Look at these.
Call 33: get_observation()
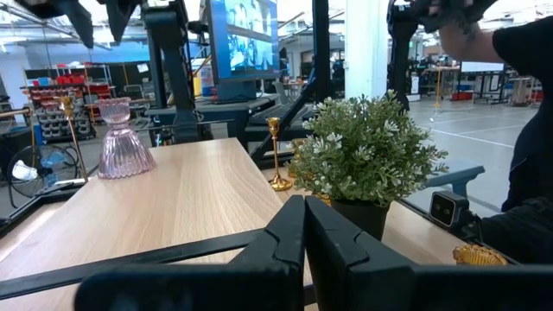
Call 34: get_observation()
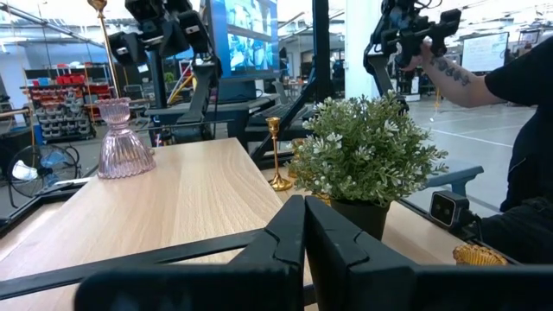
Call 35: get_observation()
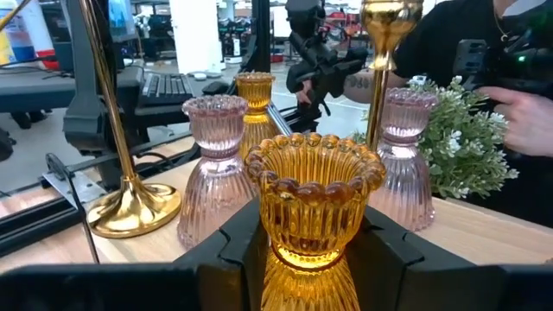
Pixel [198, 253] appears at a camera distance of 2.5in.
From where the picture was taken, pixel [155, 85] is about 34.6in away.
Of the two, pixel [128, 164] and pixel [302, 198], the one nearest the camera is pixel [302, 198].
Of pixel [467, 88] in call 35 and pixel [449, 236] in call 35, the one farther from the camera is pixel [467, 88] in call 35.
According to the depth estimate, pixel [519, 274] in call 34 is 1.4in from the camera.
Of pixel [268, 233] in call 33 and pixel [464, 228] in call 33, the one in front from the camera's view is pixel [268, 233] in call 33.
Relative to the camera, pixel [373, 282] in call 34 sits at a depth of 1.9in.
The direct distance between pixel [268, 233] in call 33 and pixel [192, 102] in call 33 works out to 26.3in.
